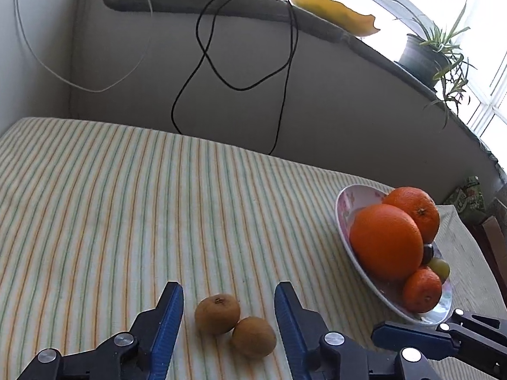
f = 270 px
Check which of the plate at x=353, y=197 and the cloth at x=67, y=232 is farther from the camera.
From the camera's viewpoint, the farther of the plate at x=353, y=197 and the cloth at x=67, y=232 is the plate.
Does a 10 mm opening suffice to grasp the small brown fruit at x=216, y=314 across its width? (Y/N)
N
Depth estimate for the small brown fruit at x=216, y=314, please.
In this image, the depth of the small brown fruit at x=216, y=314 is roughly 146 mm.
